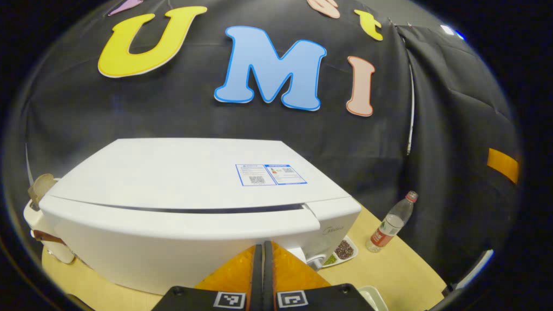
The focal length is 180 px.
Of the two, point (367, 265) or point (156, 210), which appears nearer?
point (156, 210)

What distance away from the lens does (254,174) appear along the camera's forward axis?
0.235m

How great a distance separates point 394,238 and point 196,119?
81.5 cm

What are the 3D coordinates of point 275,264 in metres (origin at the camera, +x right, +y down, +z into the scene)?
(0.001, 0.084, 0.096)

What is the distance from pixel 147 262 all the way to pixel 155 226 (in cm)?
6.3

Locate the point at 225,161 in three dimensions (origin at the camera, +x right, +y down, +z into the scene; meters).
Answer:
(-0.081, 0.010, 0.267)

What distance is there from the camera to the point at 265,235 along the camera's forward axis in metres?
0.134

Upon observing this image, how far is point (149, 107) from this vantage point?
37.9 centimetres

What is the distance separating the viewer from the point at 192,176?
203mm

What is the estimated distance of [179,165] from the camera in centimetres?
22.8

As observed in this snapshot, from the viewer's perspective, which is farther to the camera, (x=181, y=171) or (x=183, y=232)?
(x=181, y=171)

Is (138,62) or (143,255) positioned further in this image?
(138,62)

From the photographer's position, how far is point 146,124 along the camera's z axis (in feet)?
1.277

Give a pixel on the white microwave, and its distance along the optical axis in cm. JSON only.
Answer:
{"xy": [186, 180], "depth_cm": 19.1}

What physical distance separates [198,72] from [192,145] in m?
0.274

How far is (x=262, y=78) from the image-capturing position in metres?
0.492

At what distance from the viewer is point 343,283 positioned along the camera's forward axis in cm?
28.8

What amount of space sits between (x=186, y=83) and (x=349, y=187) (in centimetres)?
79.1

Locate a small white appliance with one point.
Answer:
(43,223)
